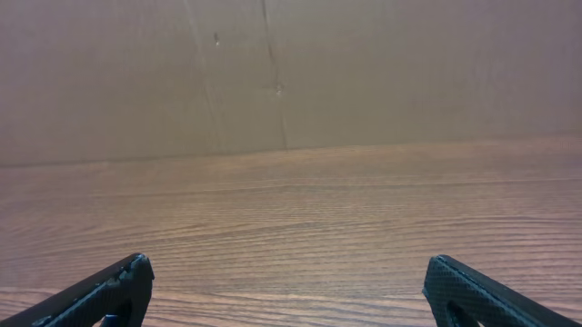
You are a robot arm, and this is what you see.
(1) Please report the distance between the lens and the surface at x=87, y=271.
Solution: 37.8 centimetres
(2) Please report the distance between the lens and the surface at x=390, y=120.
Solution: 59.0 centimetres
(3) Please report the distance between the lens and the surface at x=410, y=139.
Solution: 60.3 centimetres
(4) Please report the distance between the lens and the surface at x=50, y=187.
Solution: 62.7 centimetres
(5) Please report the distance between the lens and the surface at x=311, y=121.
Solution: 61.2 centimetres
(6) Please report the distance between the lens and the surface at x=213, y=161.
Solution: 65.2 centimetres
